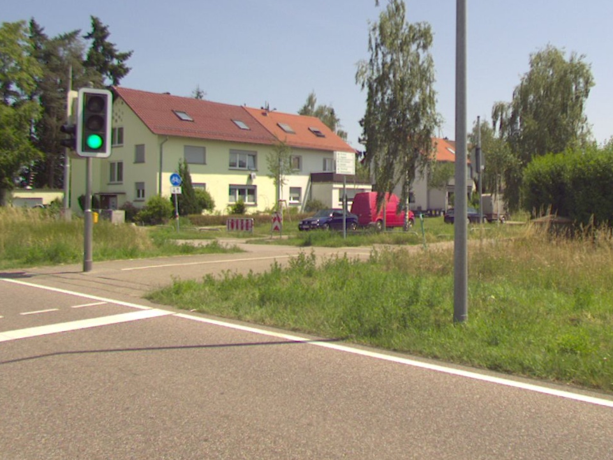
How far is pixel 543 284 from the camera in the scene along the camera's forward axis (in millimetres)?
9658

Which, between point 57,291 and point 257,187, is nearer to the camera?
point 57,291

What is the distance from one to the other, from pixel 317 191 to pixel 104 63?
109 ft

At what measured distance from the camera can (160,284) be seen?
470 inches

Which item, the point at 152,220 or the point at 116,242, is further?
the point at 152,220

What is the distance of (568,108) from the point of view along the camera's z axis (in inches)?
1494

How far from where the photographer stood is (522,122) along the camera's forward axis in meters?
38.3

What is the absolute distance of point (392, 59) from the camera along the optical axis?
26.5m

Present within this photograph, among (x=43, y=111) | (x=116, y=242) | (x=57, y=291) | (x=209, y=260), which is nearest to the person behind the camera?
(x=57, y=291)

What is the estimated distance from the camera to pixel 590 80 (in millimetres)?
37612

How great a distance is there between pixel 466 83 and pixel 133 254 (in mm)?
11712

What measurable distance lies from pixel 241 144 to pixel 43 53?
3075 cm

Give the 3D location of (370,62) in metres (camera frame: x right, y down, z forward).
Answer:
(2.71, -6.90, 26.43)

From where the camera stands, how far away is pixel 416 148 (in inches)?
1024

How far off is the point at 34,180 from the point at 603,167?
62.4m

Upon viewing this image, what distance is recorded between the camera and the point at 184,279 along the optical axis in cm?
1262

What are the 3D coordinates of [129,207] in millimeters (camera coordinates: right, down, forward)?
(-12990, -1720, 49037)

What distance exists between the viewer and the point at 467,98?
6.73 meters

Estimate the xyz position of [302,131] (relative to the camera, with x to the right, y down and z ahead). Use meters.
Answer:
(-0.31, -9.29, 61.45)

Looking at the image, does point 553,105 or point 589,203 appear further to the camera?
point 553,105

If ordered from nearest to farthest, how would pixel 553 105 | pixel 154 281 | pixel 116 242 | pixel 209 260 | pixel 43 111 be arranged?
pixel 154 281 → pixel 209 260 → pixel 116 242 → pixel 553 105 → pixel 43 111

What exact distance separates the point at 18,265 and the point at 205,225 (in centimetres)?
2811

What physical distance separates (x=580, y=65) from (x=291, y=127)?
30030 mm
